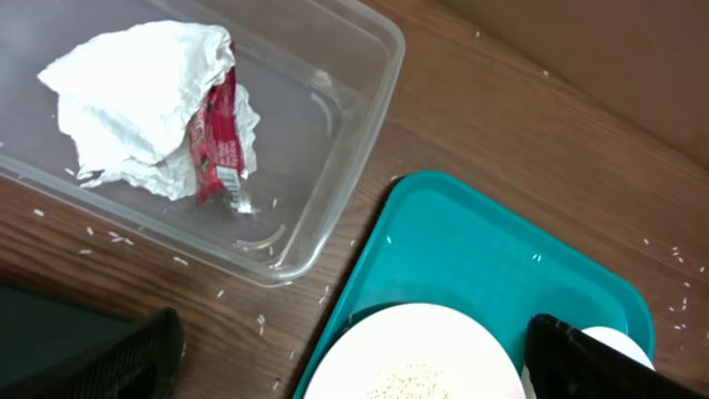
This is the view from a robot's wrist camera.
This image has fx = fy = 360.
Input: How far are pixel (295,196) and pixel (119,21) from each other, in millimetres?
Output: 203 millimetres
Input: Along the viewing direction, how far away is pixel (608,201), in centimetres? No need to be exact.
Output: 40 centimetres
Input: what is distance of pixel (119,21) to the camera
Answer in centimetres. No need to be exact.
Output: 29 centimetres
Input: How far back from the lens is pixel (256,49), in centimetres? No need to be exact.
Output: 32 centimetres
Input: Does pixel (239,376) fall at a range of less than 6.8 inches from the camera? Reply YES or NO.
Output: NO
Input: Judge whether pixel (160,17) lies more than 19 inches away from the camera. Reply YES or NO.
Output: NO
